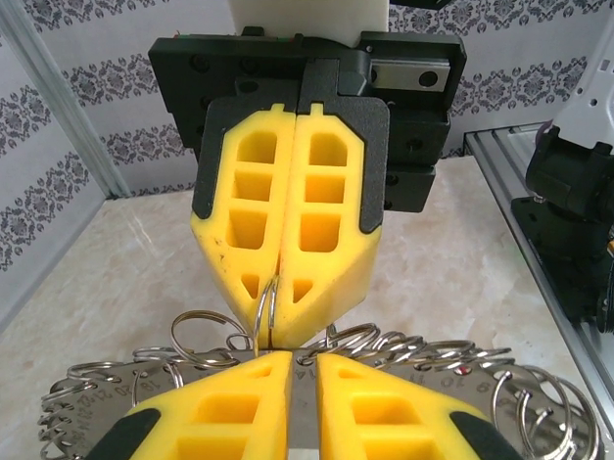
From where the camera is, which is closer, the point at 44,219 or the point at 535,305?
the point at 535,305

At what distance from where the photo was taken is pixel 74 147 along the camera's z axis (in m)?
0.76

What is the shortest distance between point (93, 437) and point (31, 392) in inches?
17.35

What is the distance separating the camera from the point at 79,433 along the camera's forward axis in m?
0.12

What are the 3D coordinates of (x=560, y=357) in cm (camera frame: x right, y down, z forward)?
(23.8, 12.0, 36.1)

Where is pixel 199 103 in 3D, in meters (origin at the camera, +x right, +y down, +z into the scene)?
(-0.038, -0.045, 0.135)

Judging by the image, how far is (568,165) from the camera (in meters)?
0.36

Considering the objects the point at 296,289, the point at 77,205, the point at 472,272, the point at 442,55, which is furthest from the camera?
the point at 77,205

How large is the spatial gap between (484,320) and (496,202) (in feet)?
0.69

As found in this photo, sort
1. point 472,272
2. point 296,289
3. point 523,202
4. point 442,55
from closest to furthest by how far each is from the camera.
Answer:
point 296,289
point 442,55
point 472,272
point 523,202

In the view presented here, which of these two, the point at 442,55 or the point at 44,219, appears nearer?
the point at 442,55

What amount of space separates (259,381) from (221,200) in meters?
0.05

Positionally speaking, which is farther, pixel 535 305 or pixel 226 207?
pixel 535 305

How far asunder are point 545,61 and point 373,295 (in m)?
0.48

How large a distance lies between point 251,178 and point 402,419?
69 mm

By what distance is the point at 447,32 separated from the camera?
598 millimetres

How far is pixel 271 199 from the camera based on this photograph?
10.2cm

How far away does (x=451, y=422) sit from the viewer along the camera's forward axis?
62 mm

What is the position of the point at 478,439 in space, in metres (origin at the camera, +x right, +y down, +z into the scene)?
(0.026, 0.032, 0.058)

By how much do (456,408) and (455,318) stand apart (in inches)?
14.94

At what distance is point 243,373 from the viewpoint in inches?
3.10

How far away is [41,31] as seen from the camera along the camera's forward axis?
0.65 m

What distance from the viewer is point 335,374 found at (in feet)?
0.26
